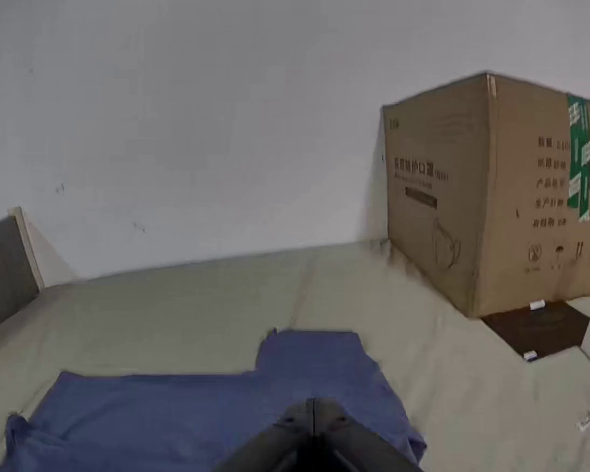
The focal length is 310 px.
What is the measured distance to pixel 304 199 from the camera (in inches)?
43.33

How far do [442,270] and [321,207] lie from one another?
20.84 inches

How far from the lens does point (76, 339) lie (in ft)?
2.08

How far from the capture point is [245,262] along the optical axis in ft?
3.42

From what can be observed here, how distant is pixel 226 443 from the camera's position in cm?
33.7

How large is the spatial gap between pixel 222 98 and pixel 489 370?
1.07m

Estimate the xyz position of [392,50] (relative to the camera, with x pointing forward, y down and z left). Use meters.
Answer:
(0.961, -0.686, -0.339)

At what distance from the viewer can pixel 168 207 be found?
3.521ft

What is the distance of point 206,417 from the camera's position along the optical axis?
0.39 meters

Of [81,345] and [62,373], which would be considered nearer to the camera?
[62,373]

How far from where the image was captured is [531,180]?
0.48 meters

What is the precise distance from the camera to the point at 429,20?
0.92 metres

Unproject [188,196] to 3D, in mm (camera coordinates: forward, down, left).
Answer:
(1069, -148, 384)

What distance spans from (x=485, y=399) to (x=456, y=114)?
1.772 feet

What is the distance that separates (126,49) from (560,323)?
1535mm

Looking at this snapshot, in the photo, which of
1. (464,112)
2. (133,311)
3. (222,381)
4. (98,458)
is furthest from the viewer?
(133,311)

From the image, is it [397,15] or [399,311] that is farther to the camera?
[397,15]

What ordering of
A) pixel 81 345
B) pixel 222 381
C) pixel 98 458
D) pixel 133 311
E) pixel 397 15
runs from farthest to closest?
pixel 397 15
pixel 133 311
pixel 81 345
pixel 222 381
pixel 98 458

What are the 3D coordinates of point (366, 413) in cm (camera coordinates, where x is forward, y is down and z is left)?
(36.3, 24.1, -9.7)

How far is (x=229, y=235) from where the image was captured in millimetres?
1118

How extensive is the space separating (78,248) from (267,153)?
0.87m

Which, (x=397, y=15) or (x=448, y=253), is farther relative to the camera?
(x=397, y=15)

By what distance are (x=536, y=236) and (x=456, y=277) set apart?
0.21m
